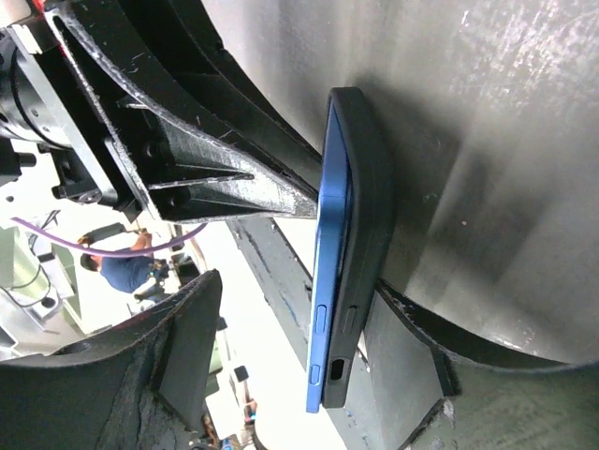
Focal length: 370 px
farther one between the surface at (324, 30) and the surface at (134, 322) - the surface at (324, 30)
camera range to the surface at (162, 22) - 148 mm
camera distance difference the surface at (345, 427) vs the surface at (321, 254) - 165 mm
